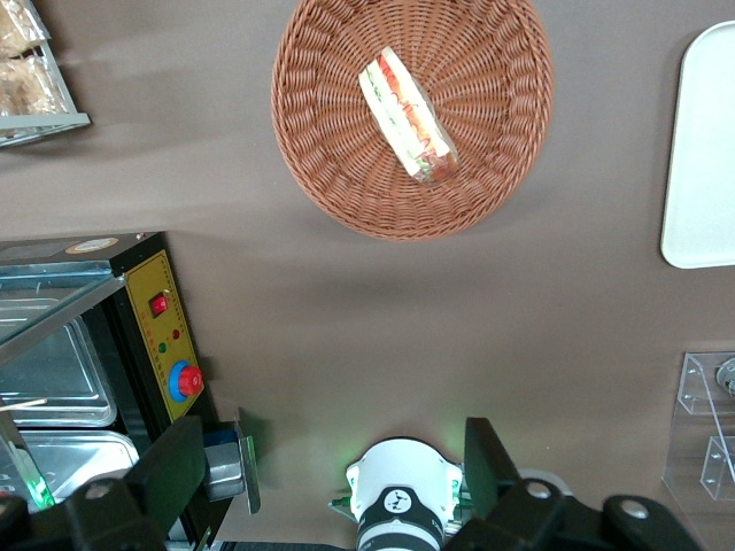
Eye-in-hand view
The side-to-side move that centers the gripper on the basket at 478,56 is 13 centimetres right.
The distance between the lens and the basket at 478,56 is 47 centimetres.
